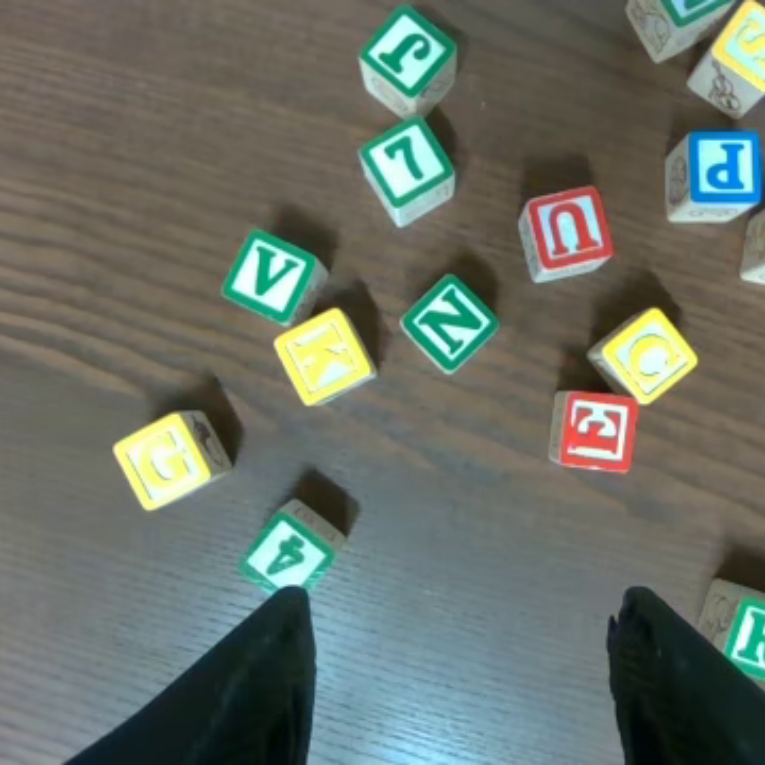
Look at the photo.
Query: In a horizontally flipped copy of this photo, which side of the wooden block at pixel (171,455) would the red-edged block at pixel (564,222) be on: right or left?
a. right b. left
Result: b
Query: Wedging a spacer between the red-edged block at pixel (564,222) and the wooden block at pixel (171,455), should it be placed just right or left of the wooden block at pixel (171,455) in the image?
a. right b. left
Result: a
